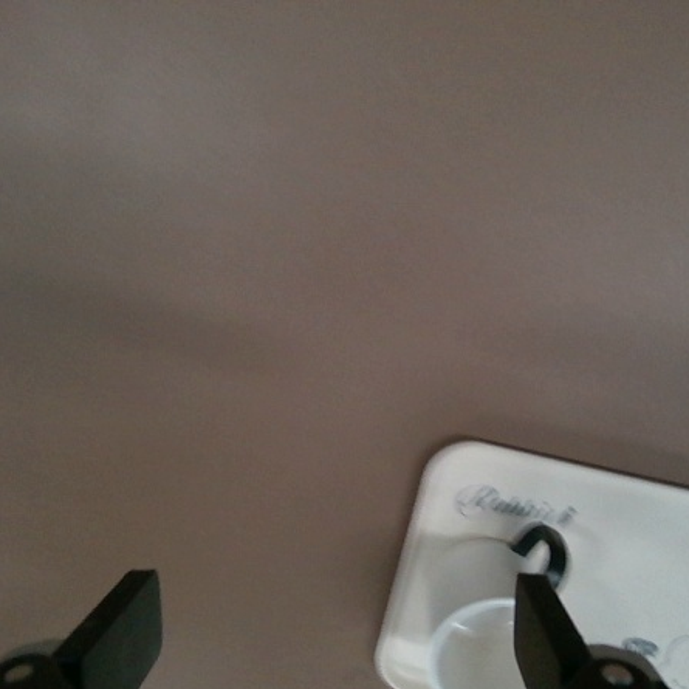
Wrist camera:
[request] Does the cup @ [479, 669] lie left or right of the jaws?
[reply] Pretty sure it's right.
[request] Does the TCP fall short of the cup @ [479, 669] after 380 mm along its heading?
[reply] no
